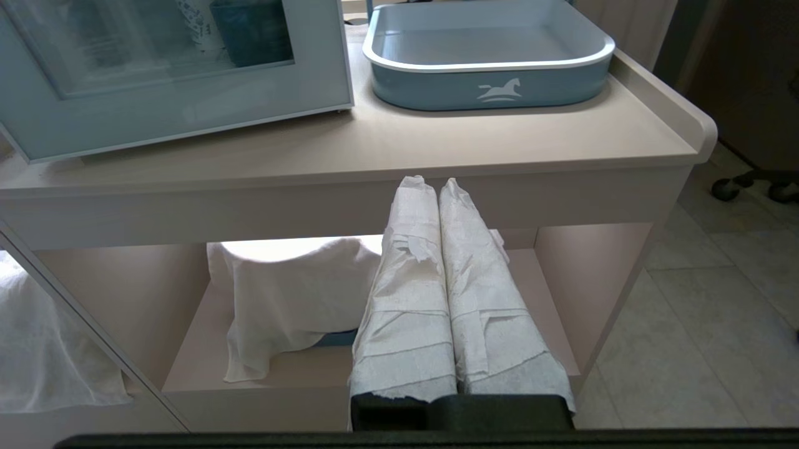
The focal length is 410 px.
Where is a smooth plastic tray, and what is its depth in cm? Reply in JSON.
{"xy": [489, 53], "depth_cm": 68.3}
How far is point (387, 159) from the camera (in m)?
0.453
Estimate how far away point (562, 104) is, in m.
0.529
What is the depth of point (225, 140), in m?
0.503
